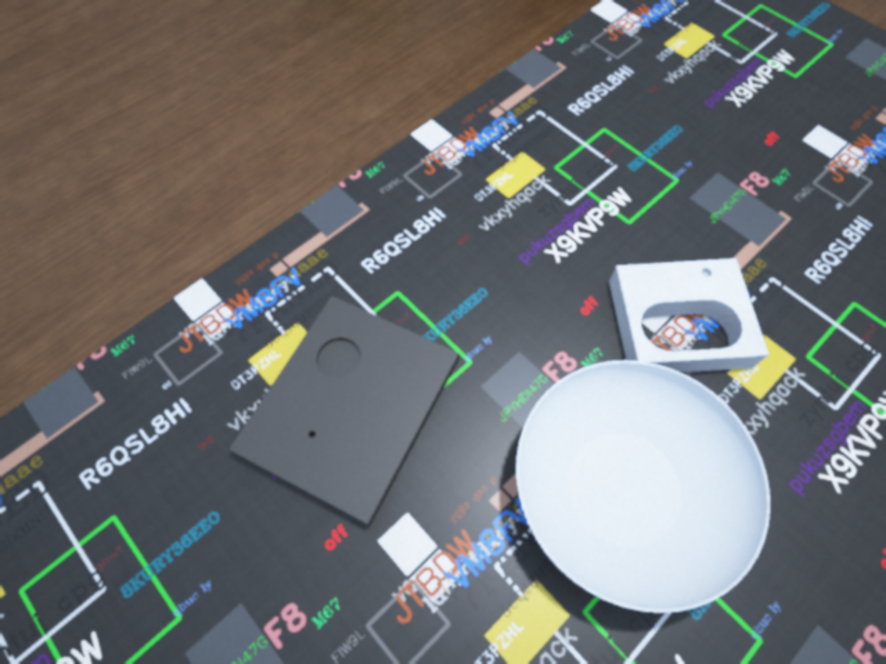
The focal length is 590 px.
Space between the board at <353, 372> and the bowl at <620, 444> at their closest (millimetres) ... 57
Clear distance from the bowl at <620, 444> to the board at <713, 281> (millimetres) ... 10
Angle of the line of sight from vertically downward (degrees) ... 26
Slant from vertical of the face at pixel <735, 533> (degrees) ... 40
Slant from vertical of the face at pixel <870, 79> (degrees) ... 90
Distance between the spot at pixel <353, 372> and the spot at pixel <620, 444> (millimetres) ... 158
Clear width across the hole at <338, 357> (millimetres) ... 26
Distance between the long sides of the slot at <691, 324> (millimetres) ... 33
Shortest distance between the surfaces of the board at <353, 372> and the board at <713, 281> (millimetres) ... 101
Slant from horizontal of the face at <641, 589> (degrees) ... 43
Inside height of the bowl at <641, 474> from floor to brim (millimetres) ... 32
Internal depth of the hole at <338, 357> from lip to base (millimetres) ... 3
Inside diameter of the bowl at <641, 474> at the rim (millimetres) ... 121
